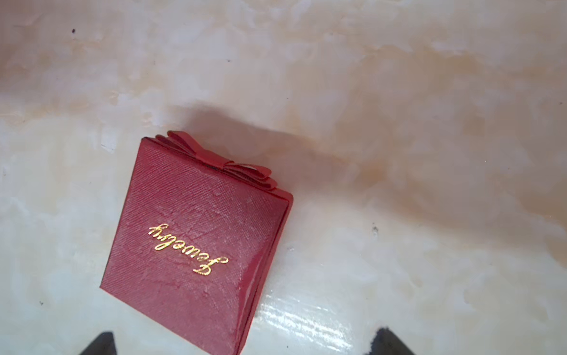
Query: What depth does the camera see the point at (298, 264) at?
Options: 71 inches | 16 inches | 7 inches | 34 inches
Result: 7 inches
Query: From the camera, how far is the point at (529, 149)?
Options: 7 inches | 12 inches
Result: 7 inches
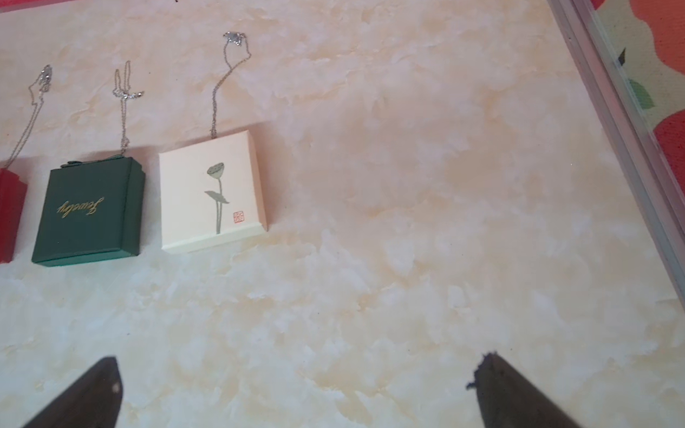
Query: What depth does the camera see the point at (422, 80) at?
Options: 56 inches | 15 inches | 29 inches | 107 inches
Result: 15 inches
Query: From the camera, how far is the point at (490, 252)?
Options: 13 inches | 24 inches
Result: 13 inches
